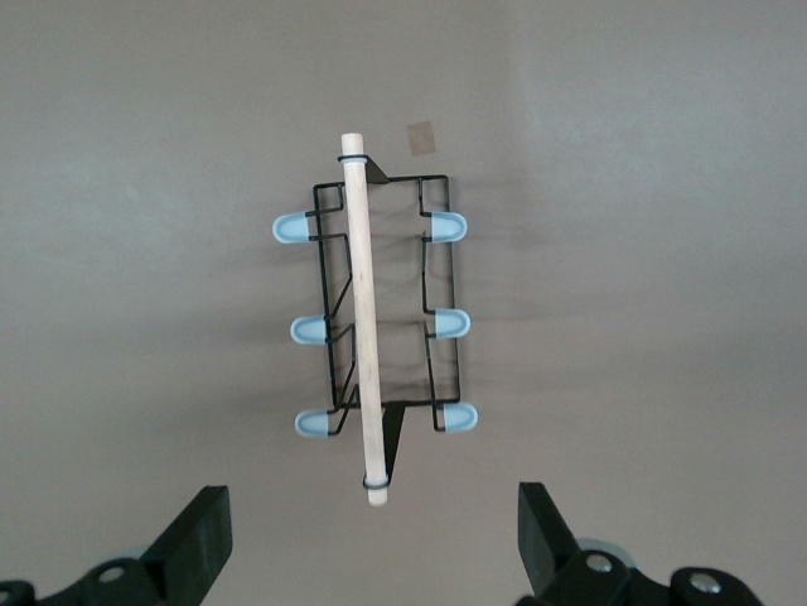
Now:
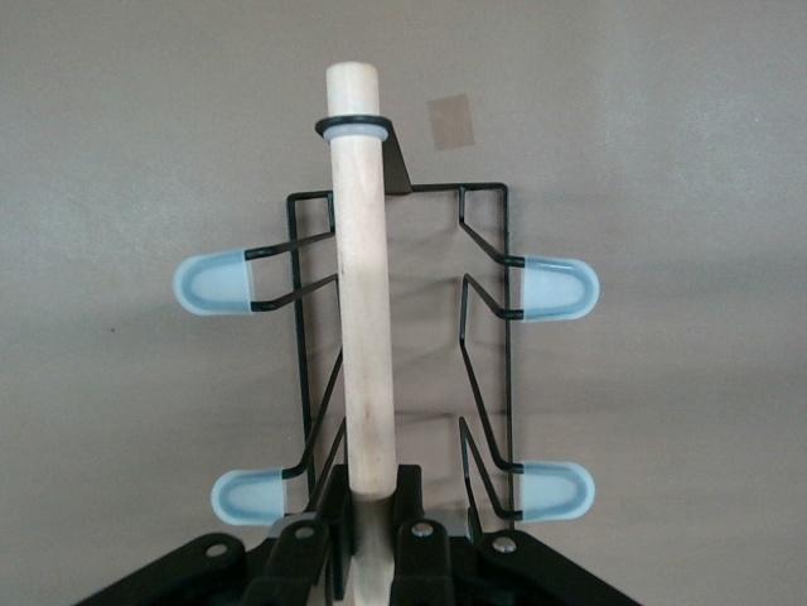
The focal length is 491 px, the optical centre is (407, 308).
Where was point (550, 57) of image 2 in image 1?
[478, 96]
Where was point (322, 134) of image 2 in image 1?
[340, 161]
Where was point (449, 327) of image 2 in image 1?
[415, 266]
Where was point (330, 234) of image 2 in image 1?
[340, 209]
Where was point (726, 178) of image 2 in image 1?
[591, 169]
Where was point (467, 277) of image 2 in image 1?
[425, 235]
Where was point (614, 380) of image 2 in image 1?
[525, 299]
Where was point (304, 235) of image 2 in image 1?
[324, 209]
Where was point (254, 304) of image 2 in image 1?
[308, 239]
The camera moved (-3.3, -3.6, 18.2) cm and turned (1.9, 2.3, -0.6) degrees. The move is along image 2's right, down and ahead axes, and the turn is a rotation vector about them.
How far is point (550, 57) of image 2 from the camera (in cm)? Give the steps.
Match in image 1: (478, 96)
Lens distortion: small
With the camera's turn undone = (478, 96) rotated by (-1.9, -2.3, 0.6) degrees = (459, 117)
Shift in x = 459 - 550 = -91 px
Pixels from centre = 459 - 407 = 52 px
Depth = (focal length * move right - pixels from centre * move ahead) / shift = (491 * (-3.3) - 52 * 18.2) / (-91) = (-1620.3 - 946.4) / (-91) = -2566.7 / (-91) = 28.2 cm
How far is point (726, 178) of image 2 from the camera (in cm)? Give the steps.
Match in image 1: (591, 169)
Lens distortion: small
With the camera's turn undone = (591, 169) rotated by (-1.9, -2.3, 0.6) degrees = (569, 190)
Shift in x = 569 - 726 = -157 px
Pixels from centre = 569 - 407 = 162 px
Depth = (focal length * move right - pixels from centre * move ahead) / shift = (491 * (-3.3) - 162 * 18.2) / (-157) = (-1620.3 - 2948.4) / (-157) = -4568.7 / (-157) = 29.1 cm
